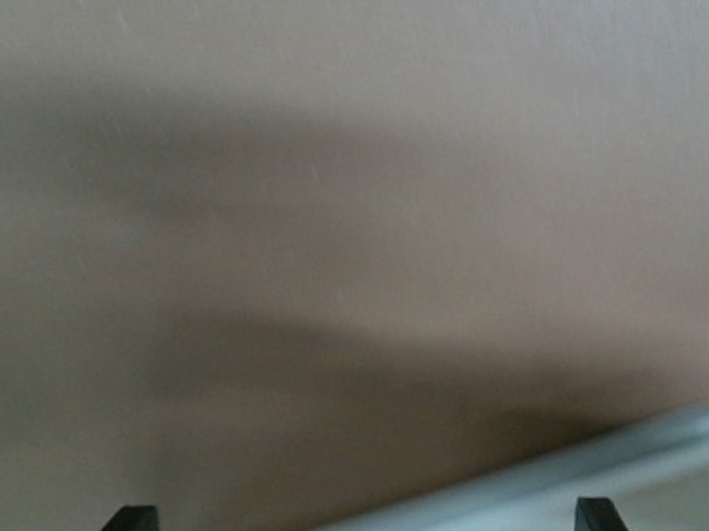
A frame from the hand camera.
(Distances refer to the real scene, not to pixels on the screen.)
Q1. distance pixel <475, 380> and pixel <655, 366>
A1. 7cm

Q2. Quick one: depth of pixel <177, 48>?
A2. 23cm

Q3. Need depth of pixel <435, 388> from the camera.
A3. 27cm

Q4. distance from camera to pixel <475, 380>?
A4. 27cm

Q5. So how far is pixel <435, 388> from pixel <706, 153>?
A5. 13cm

